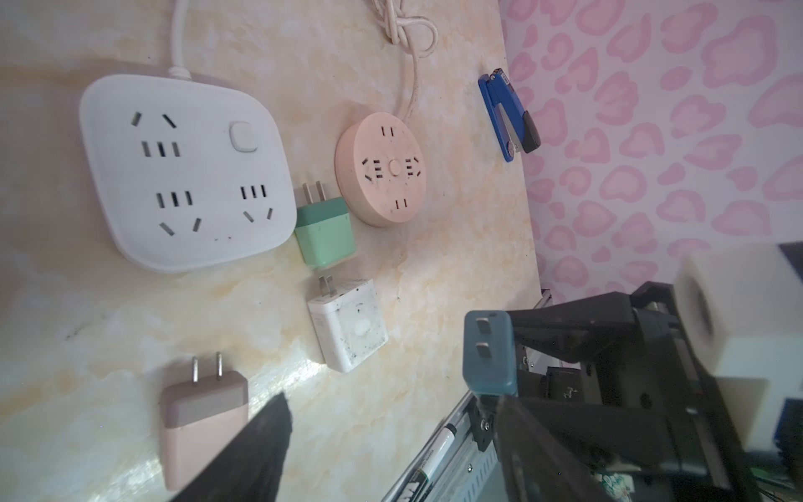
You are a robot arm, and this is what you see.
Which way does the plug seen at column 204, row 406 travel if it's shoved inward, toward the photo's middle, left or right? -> right
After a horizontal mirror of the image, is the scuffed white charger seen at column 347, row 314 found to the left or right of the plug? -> left
